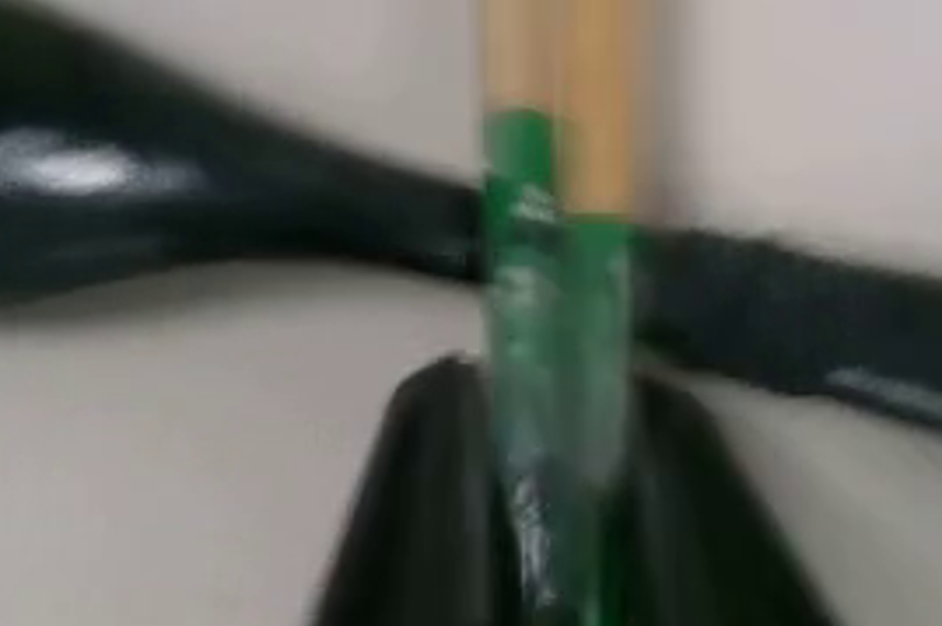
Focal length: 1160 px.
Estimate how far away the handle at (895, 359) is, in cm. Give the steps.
Physical size ≈ 1.6 cm
Endpoints: (886, 409), (911, 275)
Size in pixels = sqrt((911 - 886)^2 + (409 - 275)^2) = 136 px
Distance from the camera = focal length * physical size / size in pixels = 1160 * 1.6 / 136 = 13.6 cm
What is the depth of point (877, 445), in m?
0.139
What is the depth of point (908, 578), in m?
0.139
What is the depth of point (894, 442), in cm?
13.9
